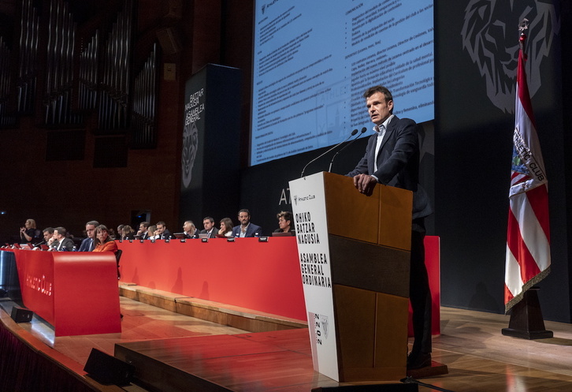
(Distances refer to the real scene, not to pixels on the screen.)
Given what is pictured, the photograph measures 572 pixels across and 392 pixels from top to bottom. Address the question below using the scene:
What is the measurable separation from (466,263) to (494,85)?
5.05ft

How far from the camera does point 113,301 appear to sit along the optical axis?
4016 mm

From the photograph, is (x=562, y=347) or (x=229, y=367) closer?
(x=229, y=367)

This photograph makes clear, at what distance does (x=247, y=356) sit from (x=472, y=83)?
11.2ft

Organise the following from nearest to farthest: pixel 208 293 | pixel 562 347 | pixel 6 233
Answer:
pixel 562 347 → pixel 208 293 → pixel 6 233

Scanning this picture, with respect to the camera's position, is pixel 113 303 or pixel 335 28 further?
pixel 335 28

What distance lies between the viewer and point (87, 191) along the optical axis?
1205 centimetres

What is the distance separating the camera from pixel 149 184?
11.8m

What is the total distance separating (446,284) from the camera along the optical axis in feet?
15.4

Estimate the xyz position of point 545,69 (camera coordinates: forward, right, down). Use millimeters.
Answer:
(3951, 1984, -964)

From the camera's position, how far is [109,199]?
1194 centimetres

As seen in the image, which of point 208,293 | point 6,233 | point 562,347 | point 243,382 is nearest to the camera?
point 243,382

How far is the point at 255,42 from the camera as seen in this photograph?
855cm

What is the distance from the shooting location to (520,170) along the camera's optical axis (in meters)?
3.35

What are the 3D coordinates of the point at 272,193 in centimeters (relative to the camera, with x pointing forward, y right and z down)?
(810, -22, -4)

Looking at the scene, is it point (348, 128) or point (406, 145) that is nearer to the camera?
point (406, 145)

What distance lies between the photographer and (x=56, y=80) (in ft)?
40.3

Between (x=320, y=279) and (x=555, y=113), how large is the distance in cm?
294

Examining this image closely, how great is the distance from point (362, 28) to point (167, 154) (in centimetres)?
684

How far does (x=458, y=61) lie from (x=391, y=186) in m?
3.18

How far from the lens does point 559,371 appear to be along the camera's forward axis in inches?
86.0

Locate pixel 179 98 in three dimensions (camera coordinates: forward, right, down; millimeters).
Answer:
(11711, -2419, -2196)

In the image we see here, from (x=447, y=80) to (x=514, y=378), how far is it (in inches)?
133
